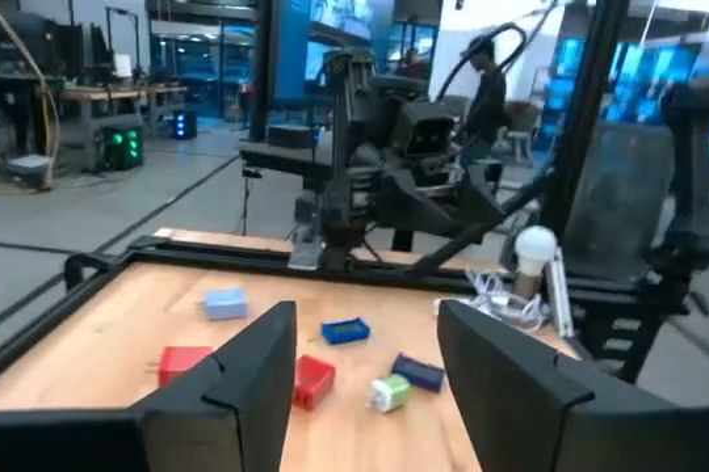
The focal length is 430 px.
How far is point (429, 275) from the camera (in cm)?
78.5
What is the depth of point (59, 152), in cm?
434.2
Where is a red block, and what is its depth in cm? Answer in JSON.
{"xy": [313, 373], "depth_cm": 48.4}
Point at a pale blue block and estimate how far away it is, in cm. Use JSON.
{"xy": [225, 300], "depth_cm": 62.2}
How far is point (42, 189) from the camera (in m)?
3.838
